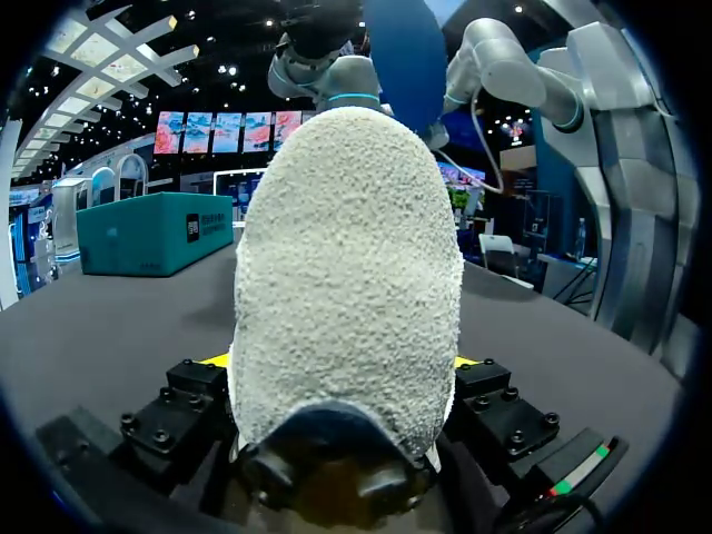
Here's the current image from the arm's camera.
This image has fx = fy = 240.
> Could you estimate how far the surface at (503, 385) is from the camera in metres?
0.06
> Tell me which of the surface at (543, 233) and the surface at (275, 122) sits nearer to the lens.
surface at (543, 233)
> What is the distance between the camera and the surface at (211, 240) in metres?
0.49
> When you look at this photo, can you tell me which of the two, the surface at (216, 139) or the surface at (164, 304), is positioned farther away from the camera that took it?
surface at (216, 139)
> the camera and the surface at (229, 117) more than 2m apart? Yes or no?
yes
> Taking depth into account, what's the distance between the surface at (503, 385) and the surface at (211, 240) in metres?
0.58
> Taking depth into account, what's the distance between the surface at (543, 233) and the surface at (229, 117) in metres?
5.66
